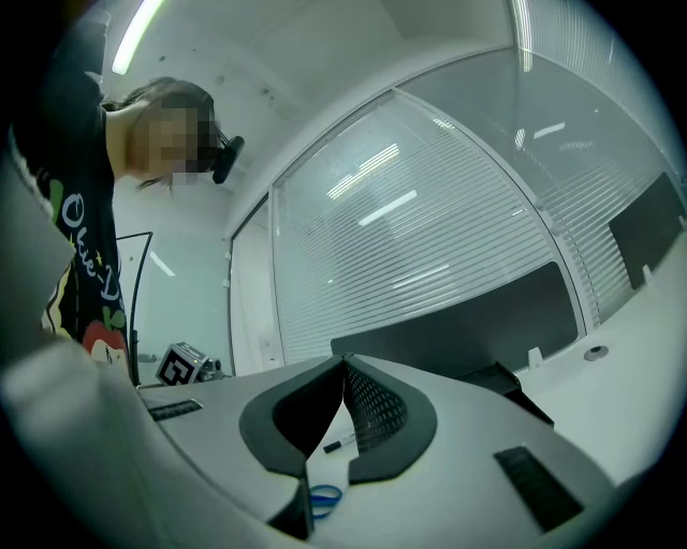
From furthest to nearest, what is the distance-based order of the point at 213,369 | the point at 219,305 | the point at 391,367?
the point at 219,305, the point at 213,369, the point at 391,367

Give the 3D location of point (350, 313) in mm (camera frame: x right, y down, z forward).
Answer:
(24, 157, 626)

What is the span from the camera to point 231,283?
4.903 feet

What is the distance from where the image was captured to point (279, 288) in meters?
0.915

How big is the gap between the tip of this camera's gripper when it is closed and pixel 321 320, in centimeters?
61.9

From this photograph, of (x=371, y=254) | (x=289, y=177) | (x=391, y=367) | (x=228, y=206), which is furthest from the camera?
(x=228, y=206)

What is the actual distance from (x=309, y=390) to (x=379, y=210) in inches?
26.61

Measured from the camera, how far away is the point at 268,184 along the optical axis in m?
1.272

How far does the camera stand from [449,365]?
0.372 meters

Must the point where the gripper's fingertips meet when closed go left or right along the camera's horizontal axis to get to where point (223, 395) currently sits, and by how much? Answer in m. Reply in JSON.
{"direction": "left", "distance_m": 0.042}

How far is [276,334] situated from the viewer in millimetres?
833

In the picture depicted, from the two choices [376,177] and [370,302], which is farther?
[376,177]

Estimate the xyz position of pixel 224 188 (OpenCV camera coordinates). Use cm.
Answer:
(-173.2, -124.5, 188.3)

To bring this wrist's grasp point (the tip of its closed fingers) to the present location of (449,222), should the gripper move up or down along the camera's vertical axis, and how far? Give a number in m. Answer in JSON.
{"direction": "up", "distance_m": 0.227}

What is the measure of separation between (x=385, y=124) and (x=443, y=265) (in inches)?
33.76

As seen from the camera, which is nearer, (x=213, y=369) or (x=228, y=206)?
(x=213, y=369)

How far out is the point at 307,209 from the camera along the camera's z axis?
3.009 ft

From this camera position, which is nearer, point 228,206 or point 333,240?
point 333,240

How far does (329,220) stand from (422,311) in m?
0.596

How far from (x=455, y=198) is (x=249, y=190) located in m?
1.931

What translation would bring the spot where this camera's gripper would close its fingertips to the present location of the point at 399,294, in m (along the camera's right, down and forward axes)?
(0.197, 0.017, 0.429)

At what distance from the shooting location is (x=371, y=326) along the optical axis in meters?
0.567

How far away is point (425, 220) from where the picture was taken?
0.528 metres

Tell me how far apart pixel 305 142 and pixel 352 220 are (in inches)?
39.83

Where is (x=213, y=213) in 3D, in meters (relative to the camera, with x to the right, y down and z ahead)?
(-1.639, -0.750, 1.637)

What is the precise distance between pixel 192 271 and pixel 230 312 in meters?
0.564

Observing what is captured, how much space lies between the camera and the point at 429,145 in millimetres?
552
